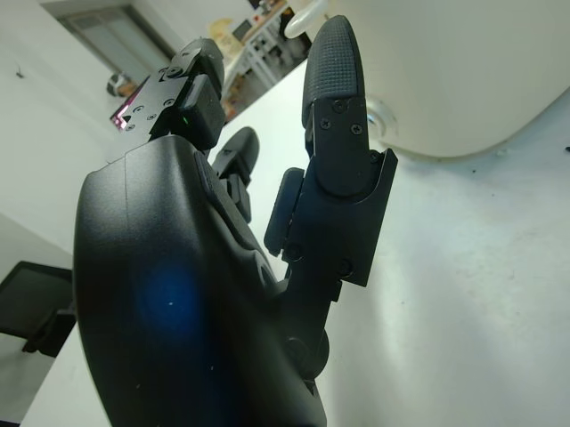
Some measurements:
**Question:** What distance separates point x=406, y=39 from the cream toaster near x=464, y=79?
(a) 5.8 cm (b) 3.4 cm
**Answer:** (b) 3.4 cm

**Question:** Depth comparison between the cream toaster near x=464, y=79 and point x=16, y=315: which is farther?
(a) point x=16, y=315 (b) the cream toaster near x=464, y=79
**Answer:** (a) point x=16, y=315

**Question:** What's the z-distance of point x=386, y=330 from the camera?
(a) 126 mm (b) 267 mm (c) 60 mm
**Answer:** (a) 126 mm

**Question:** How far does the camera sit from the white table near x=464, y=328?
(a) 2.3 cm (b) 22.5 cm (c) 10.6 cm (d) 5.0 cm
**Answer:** (c) 10.6 cm

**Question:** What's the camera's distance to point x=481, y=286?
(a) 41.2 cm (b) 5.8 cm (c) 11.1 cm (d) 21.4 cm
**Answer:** (c) 11.1 cm

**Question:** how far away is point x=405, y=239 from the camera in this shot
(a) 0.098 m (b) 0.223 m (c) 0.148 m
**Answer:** (c) 0.148 m

